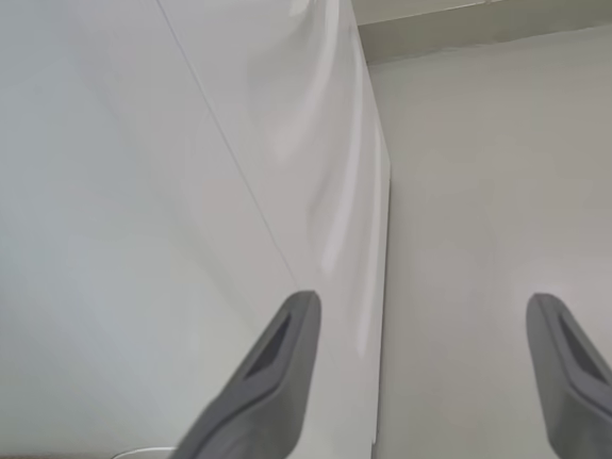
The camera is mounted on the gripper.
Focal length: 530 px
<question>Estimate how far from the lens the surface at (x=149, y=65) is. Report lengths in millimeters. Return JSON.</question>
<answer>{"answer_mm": 194}</answer>
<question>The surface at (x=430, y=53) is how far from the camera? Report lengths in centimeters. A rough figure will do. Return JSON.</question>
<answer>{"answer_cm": 97}</answer>
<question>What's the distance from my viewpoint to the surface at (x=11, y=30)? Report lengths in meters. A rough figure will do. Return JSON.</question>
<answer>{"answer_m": 0.17}</answer>
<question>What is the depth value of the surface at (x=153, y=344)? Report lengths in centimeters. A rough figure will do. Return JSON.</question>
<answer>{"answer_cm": 26}</answer>
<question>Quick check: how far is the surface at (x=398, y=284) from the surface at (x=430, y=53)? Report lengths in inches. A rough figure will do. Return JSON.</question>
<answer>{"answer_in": 23}</answer>
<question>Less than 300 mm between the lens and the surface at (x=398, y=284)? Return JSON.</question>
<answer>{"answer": false}</answer>
